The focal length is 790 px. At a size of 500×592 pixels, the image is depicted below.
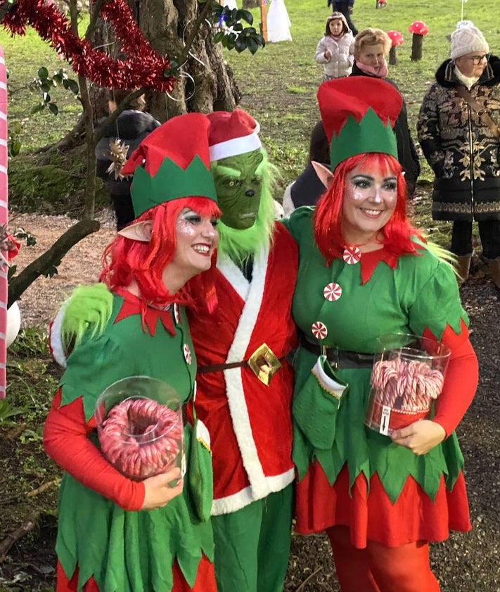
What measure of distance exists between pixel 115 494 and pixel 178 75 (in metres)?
1.78

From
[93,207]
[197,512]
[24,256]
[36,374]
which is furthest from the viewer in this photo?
[24,256]

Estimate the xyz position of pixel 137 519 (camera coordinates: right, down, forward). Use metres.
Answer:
(-0.26, 0.52, 1.84)

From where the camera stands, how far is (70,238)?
10.8 ft

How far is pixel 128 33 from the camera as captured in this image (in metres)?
2.98

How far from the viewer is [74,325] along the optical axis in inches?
71.5

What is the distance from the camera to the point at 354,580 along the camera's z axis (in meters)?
2.46

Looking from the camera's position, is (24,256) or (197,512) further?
(24,256)

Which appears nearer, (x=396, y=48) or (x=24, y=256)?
(x=24, y=256)

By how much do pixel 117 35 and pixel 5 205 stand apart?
2.92 feet

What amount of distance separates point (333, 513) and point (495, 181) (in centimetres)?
324

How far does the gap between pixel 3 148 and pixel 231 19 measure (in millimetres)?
1206

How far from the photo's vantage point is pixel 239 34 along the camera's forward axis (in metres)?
2.91

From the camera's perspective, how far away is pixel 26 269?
3.60 meters

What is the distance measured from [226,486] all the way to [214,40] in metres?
1.65

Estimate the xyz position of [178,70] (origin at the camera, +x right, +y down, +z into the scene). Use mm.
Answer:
(-266, -843, 2949)

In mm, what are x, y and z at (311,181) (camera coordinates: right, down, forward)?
(239, -449, 3080)

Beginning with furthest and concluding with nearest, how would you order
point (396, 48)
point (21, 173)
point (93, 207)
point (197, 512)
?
1. point (396, 48)
2. point (21, 173)
3. point (93, 207)
4. point (197, 512)

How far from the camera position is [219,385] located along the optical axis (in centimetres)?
216

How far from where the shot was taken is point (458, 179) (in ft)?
16.2

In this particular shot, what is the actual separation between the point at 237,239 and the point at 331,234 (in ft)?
0.84

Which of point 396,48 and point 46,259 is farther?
point 396,48

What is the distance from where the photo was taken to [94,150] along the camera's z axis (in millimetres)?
3051
